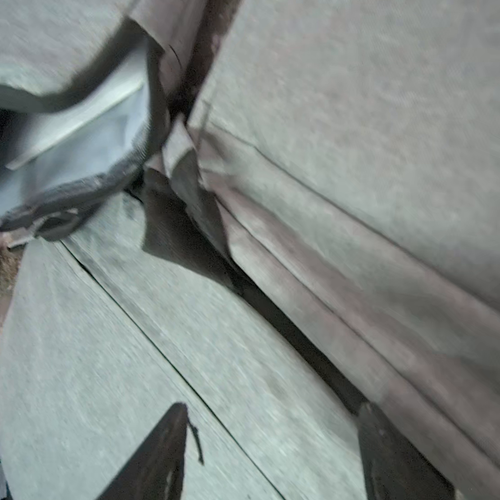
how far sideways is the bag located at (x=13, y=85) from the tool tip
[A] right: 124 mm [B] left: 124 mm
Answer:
[B] left: 124 mm
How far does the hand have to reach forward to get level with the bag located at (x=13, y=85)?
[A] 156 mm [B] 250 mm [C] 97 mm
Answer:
[C] 97 mm
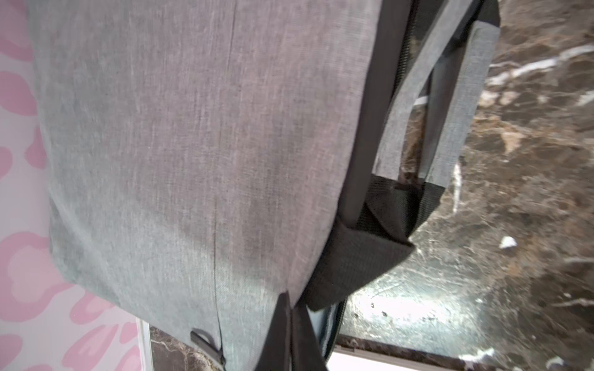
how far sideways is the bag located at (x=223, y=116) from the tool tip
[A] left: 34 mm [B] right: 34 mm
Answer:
[A] left: 34 mm
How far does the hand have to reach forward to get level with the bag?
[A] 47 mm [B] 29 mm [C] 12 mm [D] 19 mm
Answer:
[A] 47 mm
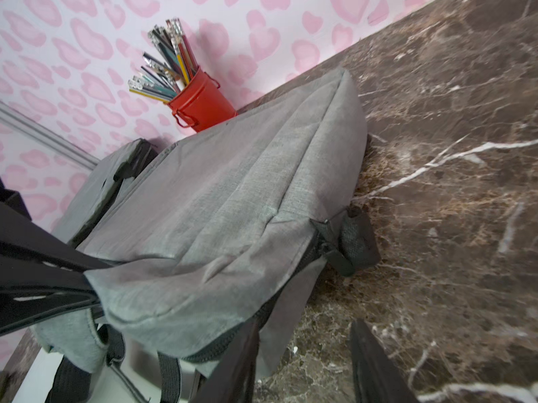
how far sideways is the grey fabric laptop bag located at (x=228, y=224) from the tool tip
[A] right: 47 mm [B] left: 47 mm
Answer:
[B] left: 47 mm
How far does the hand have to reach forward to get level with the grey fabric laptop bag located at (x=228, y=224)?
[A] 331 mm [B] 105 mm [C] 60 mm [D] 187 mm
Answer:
[C] 60 mm
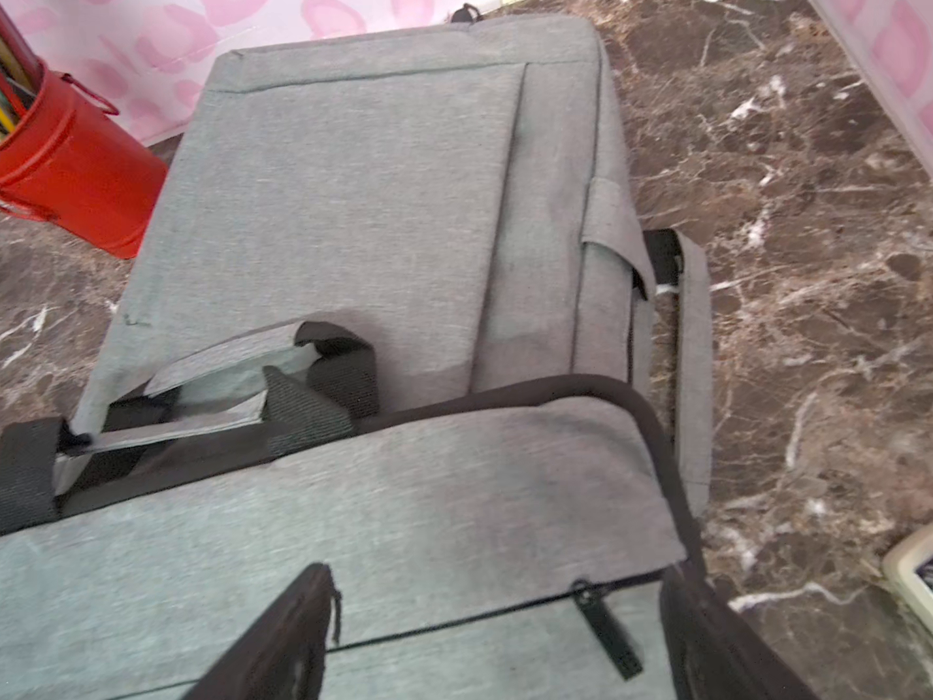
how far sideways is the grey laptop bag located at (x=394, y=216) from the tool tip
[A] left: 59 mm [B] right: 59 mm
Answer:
[A] left: 59 mm
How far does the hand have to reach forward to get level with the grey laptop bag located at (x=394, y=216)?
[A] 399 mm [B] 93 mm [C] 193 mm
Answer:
[C] 193 mm
